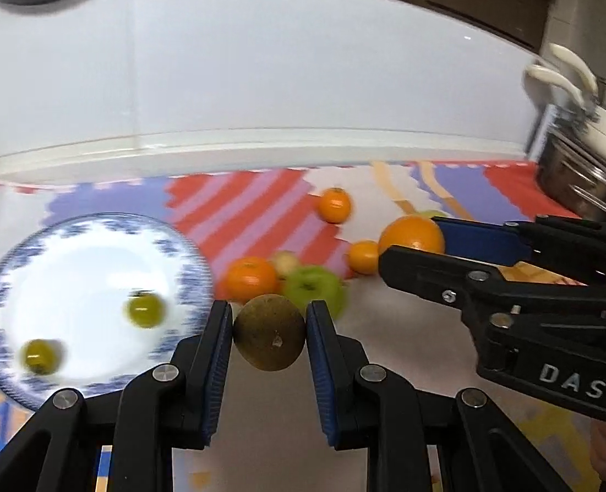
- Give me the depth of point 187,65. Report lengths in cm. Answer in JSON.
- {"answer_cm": 31.5}
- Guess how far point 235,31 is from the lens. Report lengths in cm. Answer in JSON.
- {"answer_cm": 30.6}
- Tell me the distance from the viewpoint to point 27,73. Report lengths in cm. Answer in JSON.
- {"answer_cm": 24.3}
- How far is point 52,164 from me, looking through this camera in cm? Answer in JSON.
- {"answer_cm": 31.5}
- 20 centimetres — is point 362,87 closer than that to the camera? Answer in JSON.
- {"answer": false}
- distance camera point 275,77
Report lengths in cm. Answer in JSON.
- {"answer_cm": 36.0}
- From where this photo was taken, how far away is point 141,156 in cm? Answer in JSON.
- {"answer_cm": 35.4}
